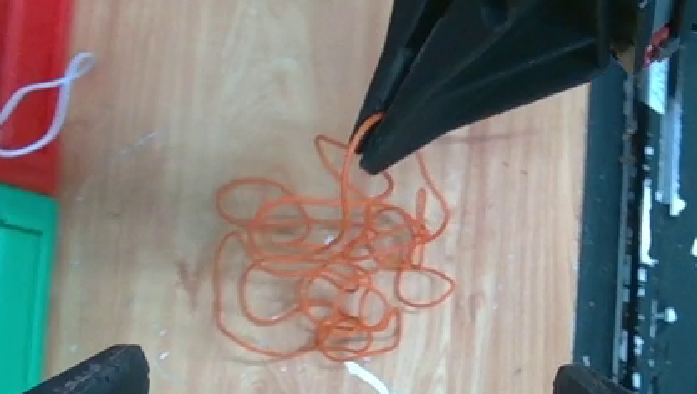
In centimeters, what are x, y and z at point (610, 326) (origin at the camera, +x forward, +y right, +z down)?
(39.2, 14.5, 7.2)

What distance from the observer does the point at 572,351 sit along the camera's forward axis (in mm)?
383

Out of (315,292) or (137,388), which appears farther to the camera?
(315,292)

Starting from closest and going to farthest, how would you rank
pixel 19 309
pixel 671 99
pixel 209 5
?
pixel 19 309 → pixel 209 5 → pixel 671 99

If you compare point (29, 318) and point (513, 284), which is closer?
point (29, 318)

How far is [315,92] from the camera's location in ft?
1.228

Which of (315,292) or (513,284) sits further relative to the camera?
(513,284)

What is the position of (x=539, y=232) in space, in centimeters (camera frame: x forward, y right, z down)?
(38.8, 10.2, 2.0)

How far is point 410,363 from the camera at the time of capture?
358 millimetres

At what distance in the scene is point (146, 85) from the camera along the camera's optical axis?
356mm

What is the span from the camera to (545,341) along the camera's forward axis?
0.377 meters

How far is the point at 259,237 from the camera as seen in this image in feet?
1.160

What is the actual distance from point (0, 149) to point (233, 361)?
0.450 feet

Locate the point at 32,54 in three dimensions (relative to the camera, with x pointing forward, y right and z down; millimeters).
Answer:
(306, -130, -58)

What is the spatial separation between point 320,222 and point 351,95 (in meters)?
0.068

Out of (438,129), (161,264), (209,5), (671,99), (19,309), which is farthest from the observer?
(671,99)

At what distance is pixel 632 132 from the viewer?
41.6cm

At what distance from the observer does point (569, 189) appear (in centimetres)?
39.7

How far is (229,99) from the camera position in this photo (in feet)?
1.193

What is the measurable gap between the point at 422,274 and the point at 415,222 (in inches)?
1.06

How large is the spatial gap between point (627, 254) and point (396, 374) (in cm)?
15.1

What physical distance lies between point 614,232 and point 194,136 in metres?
0.233

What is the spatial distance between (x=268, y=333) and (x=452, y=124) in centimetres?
16.0
